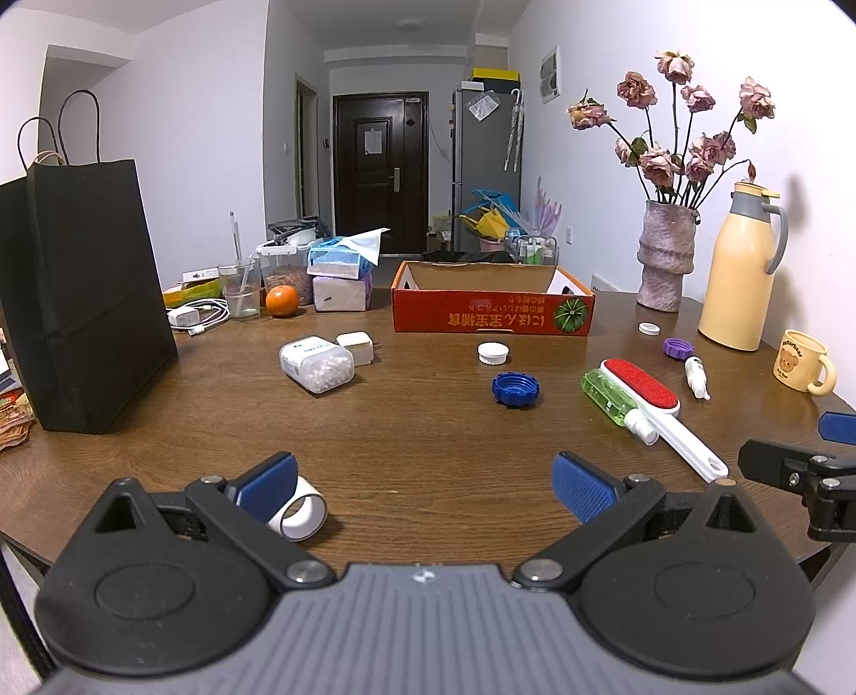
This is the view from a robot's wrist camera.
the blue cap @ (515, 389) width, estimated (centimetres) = 5.4
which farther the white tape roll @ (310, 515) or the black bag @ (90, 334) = black bag
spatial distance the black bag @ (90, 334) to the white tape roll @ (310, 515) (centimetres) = 36.2
